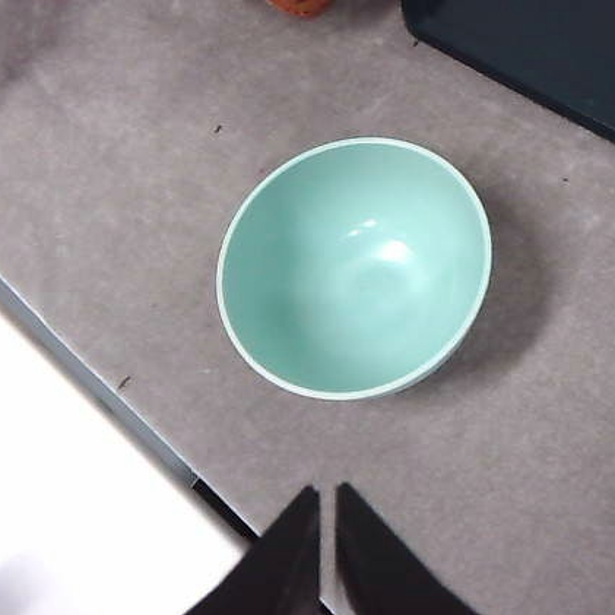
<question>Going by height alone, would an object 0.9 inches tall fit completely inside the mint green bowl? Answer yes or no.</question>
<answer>Yes</answer>
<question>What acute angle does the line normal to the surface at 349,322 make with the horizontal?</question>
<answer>83 degrees</answer>
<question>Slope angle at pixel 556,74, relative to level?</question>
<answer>1 degree</answer>
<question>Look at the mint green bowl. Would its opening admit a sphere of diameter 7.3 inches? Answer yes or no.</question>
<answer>No</answer>
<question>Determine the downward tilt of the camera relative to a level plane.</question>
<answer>63 degrees</answer>
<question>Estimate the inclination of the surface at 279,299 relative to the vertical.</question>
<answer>33 degrees</answer>
